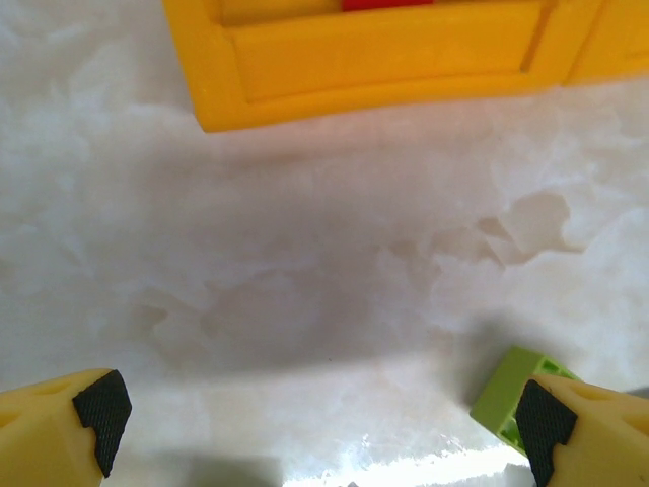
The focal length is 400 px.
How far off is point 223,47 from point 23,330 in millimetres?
118

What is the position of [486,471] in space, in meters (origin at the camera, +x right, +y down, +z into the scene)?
(0.064, 0.085, 0.150)

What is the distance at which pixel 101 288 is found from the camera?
0.464ft

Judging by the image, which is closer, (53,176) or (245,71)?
(245,71)

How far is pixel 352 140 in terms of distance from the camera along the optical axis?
0.505 feet

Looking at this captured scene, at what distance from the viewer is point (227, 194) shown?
148 millimetres

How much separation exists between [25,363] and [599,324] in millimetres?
217

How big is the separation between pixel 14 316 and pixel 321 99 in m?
0.128

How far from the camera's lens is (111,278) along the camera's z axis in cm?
14.2

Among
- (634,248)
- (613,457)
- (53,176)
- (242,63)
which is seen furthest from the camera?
(634,248)

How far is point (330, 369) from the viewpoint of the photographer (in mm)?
147

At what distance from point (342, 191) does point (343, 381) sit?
0.071m

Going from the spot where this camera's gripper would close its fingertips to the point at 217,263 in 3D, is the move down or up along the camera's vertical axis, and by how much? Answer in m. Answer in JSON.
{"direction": "up", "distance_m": 0.028}

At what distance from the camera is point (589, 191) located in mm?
163

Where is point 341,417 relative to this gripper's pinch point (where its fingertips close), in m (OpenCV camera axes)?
(0.008, 0.029, 0.053)

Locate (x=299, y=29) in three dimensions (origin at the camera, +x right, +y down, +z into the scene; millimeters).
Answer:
(-5, -59, 108)

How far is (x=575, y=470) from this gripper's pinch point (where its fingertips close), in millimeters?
52

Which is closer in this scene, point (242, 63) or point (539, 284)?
point (242, 63)

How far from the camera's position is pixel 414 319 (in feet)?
0.498

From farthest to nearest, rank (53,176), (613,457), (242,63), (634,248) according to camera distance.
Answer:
(634,248) > (53,176) > (242,63) > (613,457)

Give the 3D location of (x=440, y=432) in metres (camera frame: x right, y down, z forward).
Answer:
(0.046, 0.070, 0.150)

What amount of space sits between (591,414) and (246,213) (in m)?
0.116

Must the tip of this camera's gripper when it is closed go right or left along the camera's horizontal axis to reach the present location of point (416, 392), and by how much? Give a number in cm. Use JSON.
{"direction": "right", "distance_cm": 3.6}

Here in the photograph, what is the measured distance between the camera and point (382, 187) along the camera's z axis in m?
0.154

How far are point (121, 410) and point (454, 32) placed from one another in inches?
5.29

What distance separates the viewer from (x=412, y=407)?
0.490ft

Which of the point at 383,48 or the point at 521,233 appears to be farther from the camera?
the point at 521,233
